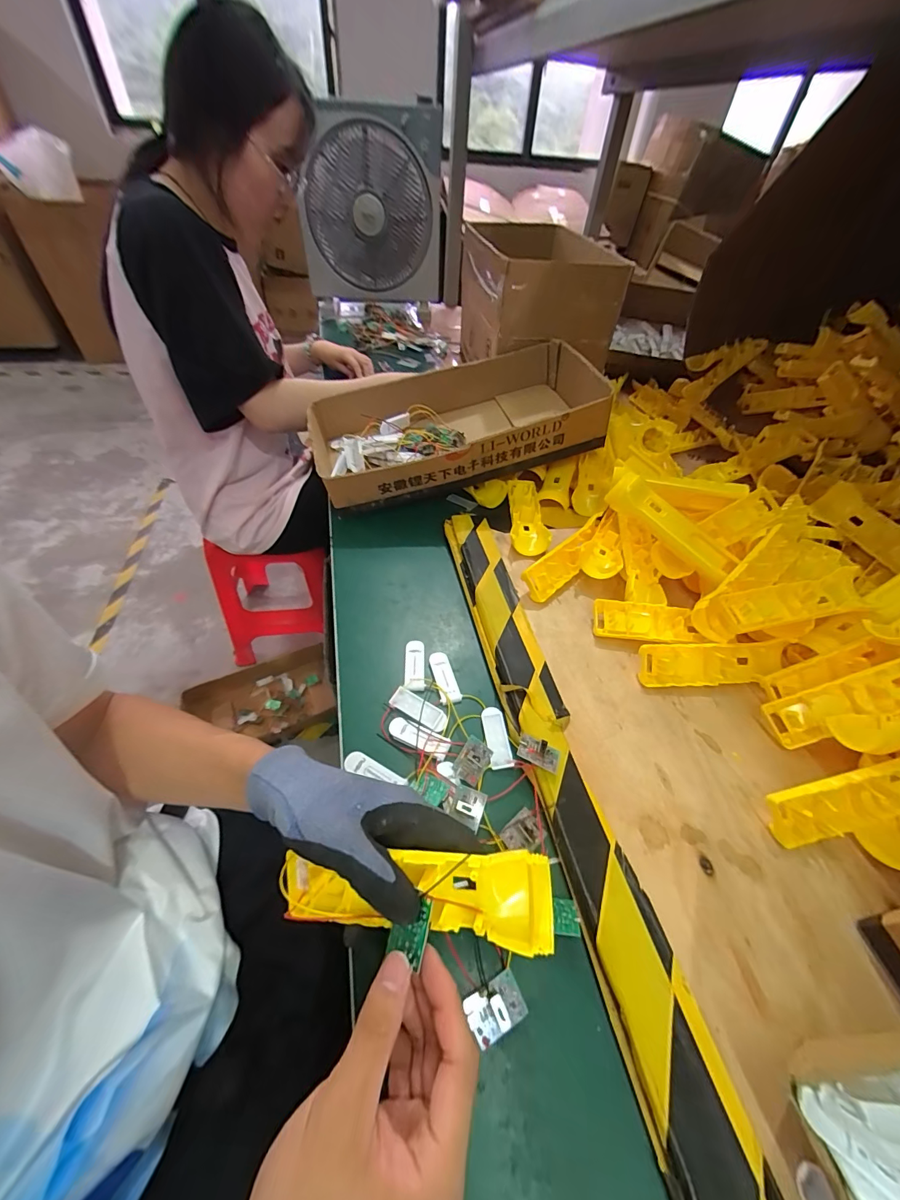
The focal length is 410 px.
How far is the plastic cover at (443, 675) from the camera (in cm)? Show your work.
Opposite edges: (435, 652), (454, 704)
Physical size ≈ 5.6 cm
Size in the image = sqrt((454 - 435)^2 + (704 - 652)^2) = 55 px
Distance = focal length * physical size / size in the image = 410 * 5.6 / 55 = 41.7 cm
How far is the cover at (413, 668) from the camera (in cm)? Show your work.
Opposite edges: (414, 640), (414, 690)
Physical size ≈ 5.2 cm
Size in the image = 690 - 640 = 50 px
Distance = focal length * physical size / size in the image = 410 * 5.2 / 50 = 42.6 cm
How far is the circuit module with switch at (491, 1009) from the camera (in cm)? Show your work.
Opposite edges: (470, 1028), (520, 991)
Physical size ≈ 4.0 cm
Size in the image = sqrt((520 - 470)^2 + (1028 - 991)^2) = 62 px
Distance = focal length * physical size / size in the image = 410 * 4.0 / 62 = 26.5 cm
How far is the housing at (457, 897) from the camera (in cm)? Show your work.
Opposite edges: (286, 902), (553, 902)
Physical size ≈ 16.1 cm
Size in the image = 553 - 286 = 267 px
Distance = focal length * physical size / size in the image = 410 * 16.1 / 267 = 24.7 cm
